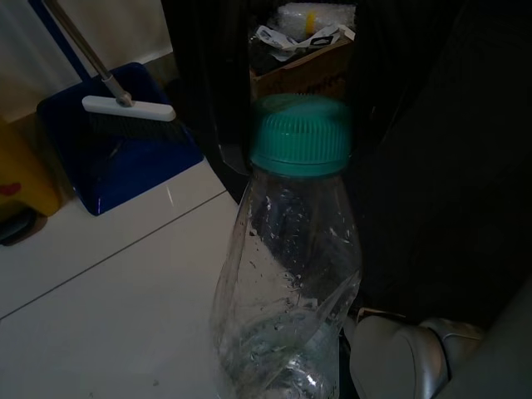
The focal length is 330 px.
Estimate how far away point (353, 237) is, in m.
0.10
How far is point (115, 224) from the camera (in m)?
0.68
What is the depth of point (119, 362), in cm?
54.9
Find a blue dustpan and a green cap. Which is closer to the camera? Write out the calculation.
Blue dustpan: pixel (110, 169), depth: about 74.7 cm
Green cap: pixel (302, 139), depth: about 7.5 cm
Compare the depths: 7.5 < 74.7
Closer: green cap
